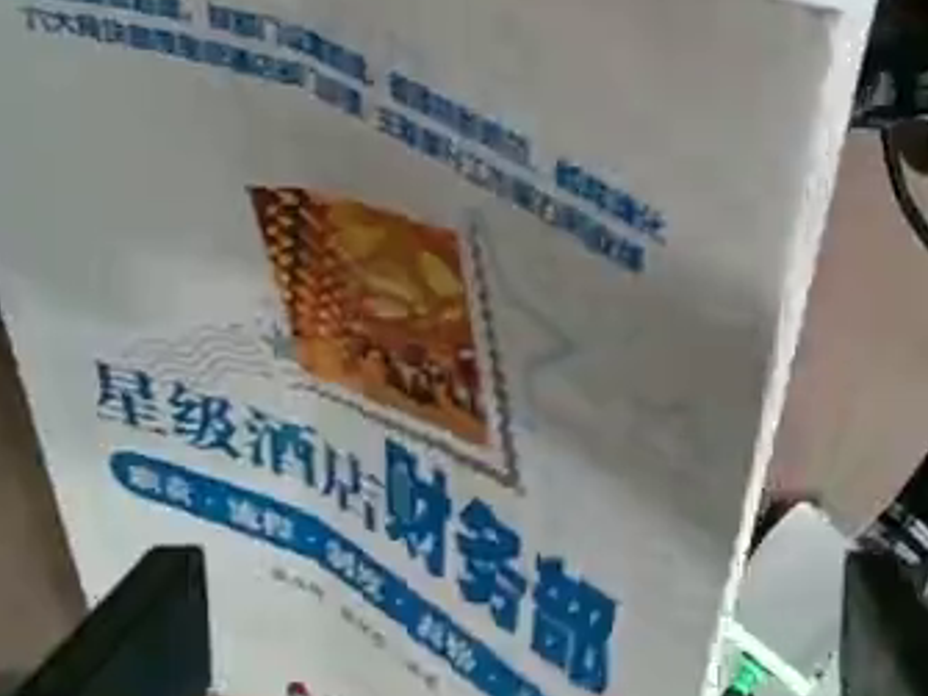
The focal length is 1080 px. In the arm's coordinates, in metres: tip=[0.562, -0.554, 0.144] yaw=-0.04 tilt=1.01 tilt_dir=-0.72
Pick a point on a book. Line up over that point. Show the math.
Book: pixel (391, 45)
Going straight down, the gripper lands at: (208, 318)
Gap right in the image ~ 0.021 m
Gap up in the image ~ 0.061 m
Image right, in the arm's axes = (cos(yaw), sin(yaw)) = (cos(-0.04), sin(-0.04)) = (0.999, -0.040)
Image up, in the arm's axes = (-sin(yaw), cos(yaw)) = (0.040, 0.999)
Move = gap right * image right + gap up * image up = 0.021 * (0.999, -0.040) + 0.061 * (0.040, 0.999) = (0.023, 0.060) m
New position = tip + move = (0.562, -0.554) + (0.023, 0.060) = (0.585, -0.494) m
Distance to move = sqrt(0.023**2 + 0.060**2) = 0.064 m
Lined up before moving (within 0.02 m)? 0.064 >= 0.02, so no
